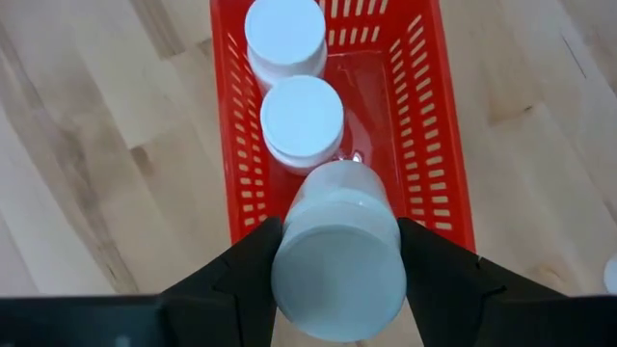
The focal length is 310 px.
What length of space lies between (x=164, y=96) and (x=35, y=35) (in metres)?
0.10

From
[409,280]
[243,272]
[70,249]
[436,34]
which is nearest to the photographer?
[243,272]

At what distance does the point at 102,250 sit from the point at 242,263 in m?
0.17

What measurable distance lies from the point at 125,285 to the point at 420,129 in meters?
0.20

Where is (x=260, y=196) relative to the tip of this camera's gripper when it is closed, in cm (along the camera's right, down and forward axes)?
(-3.9, -0.8, 7.0)

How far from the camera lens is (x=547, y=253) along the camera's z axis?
20.5 centimetres

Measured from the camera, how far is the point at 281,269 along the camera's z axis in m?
0.08

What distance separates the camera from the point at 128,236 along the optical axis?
19.8 cm

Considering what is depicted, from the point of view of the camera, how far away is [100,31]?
0.677ft

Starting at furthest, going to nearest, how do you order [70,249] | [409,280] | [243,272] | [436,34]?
1. [70,249]
2. [436,34]
3. [409,280]
4. [243,272]

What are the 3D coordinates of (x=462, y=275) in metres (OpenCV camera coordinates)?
(0.032, 0.021, 0.066)

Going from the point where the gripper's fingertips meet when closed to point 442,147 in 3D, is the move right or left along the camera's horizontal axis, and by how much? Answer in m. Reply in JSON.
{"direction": "right", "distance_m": 0.057}

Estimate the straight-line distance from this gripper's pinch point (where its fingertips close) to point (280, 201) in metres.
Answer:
0.10

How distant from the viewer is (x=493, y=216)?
0.676 ft

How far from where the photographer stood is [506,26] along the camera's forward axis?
8.49 inches

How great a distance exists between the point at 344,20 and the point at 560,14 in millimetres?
161

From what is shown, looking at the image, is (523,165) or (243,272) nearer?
(243,272)

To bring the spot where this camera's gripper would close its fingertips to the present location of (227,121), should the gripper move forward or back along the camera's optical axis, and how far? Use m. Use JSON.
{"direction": "forward", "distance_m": 0.040}

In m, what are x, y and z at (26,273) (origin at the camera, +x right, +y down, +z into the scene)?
(-0.179, 0.061, 0.194)

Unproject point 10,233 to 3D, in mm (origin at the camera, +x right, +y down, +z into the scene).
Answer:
(-191, 36, 196)

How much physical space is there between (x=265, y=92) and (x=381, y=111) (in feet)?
0.27

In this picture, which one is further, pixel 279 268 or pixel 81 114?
pixel 81 114

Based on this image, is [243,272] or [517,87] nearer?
[243,272]

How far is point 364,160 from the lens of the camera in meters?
0.20

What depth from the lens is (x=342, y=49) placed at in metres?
0.21

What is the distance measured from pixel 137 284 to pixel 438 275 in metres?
0.19

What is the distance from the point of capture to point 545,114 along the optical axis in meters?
0.21
